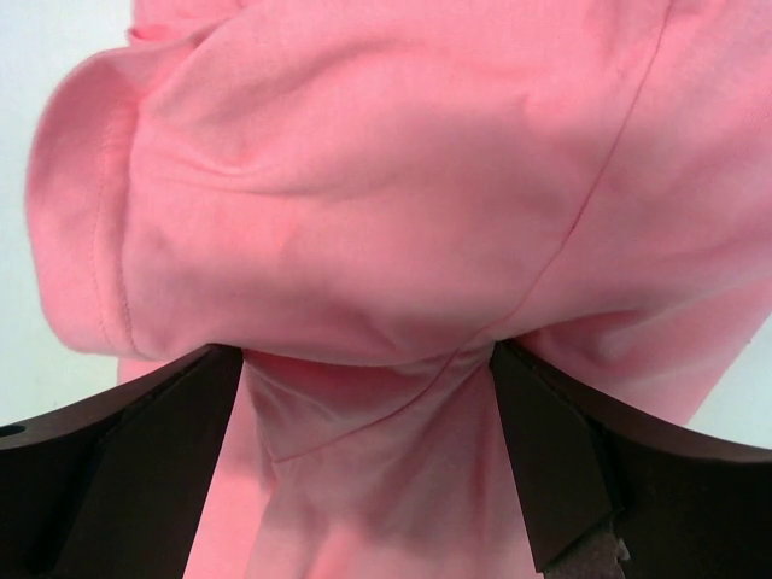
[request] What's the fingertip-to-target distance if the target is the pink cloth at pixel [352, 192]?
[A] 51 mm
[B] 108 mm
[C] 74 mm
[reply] A
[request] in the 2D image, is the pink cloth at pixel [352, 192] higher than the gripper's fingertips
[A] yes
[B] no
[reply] A
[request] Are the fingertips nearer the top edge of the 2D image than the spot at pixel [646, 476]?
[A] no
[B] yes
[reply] B
